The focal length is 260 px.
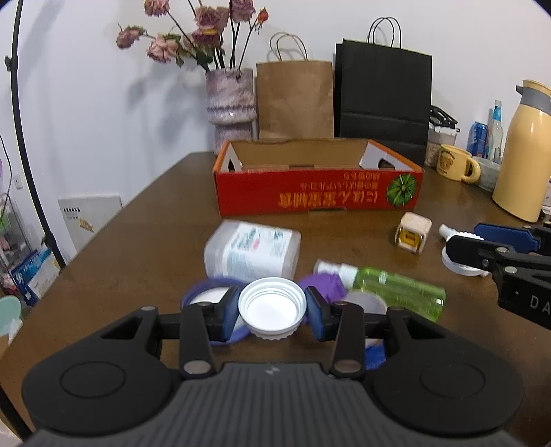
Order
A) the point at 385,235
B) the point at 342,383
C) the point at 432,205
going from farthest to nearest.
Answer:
the point at 432,205 → the point at 385,235 → the point at 342,383

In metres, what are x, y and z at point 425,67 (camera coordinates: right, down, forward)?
(0.396, -0.423, 0.486)

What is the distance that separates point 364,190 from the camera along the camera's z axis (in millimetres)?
369

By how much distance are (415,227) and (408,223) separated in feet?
0.04

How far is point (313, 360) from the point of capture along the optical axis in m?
0.18

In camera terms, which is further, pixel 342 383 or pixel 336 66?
pixel 336 66

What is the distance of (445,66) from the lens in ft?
1.81

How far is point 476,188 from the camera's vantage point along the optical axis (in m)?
0.51

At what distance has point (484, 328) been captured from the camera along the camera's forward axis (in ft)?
0.58

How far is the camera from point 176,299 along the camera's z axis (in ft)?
0.77

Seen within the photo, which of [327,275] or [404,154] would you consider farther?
[404,154]

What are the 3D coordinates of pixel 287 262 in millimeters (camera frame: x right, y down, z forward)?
(12, 29, 224)

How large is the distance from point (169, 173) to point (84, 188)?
63.2cm

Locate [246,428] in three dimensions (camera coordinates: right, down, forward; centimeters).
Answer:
(-0.5, 3.9, 3.9)

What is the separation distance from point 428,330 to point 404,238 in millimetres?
247

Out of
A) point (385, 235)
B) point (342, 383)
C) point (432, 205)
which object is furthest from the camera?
point (432, 205)

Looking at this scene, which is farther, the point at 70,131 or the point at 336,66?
the point at 70,131

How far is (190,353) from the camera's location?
65 millimetres

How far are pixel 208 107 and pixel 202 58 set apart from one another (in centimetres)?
13.5

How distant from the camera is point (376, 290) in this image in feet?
0.68

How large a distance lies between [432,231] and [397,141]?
369 millimetres

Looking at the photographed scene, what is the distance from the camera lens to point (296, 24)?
55.2cm

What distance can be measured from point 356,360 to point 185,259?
26.0 centimetres
